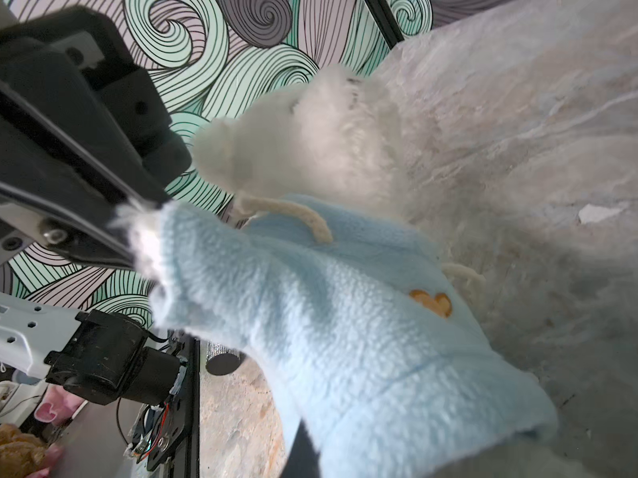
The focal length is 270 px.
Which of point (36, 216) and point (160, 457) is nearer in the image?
point (36, 216)

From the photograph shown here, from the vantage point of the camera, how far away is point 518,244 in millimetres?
194

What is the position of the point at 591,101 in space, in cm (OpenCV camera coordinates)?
(23.5, -11.2, 21.4)

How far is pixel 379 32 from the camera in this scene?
0.663m

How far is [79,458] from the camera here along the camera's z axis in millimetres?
534

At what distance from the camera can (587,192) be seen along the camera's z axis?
17.9cm

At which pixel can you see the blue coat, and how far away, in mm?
[337,331], 62 mm

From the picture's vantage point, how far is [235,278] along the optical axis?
64mm

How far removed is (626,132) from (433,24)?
532mm

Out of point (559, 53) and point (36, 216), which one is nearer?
point (36, 216)

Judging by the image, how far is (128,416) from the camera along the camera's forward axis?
0.486 m

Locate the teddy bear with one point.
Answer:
[308,148]

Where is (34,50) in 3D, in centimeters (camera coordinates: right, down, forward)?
(-8.8, -5.5, 8.9)

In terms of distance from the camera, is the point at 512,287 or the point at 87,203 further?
the point at 512,287

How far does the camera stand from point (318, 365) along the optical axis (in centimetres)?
6.1

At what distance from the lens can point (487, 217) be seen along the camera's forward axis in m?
0.225

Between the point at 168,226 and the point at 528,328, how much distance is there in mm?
202

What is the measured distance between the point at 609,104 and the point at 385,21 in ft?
1.951

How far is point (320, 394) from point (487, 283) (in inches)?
7.27
